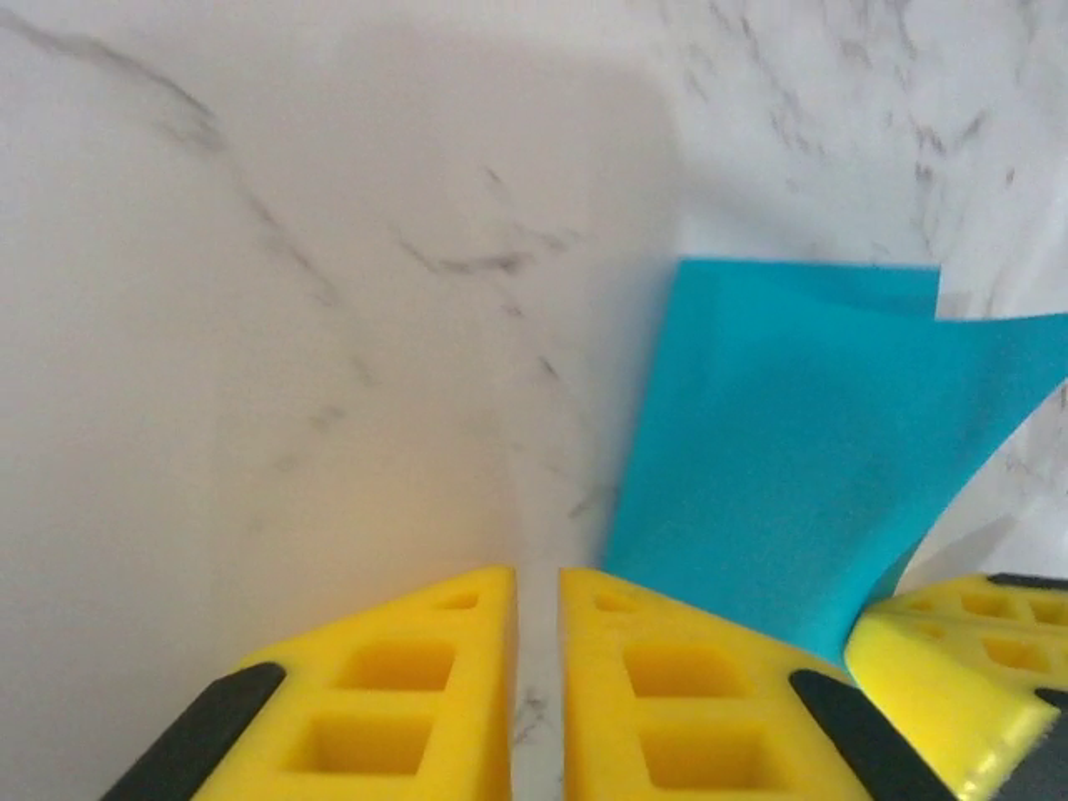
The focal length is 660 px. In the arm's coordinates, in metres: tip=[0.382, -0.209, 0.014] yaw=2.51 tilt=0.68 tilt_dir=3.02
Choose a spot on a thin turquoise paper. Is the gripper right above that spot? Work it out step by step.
Thin turquoise paper: pixel (821, 416)
Where the gripper would land: (526, 592)
Error right in the picture ≈ 0.074 m
Error up in the picture ≈ 0.017 m
Picture right, in the arm's axes = (cos(yaw), sin(yaw)) = (cos(2.51), sin(2.51)) = (-0.807, 0.590)
Picture up, in the arm's axes = (-sin(yaw), cos(yaw)) = (-0.590, -0.807)
Move = error right × picture right + error up × picture up = 0.074 × (-0.807, 0.590) + 0.017 × (-0.590, -0.807) = (-0.070, 0.030) m
Target = tip + move = (0.382, -0.209) + (-0.070, 0.030) = (0.312, -0.179) m
Distance to move = √((-0.070)² + 0.030²) = 0.076 m
Lined up (within 0.02 m)? 0.076 ≥ 0.02, so no
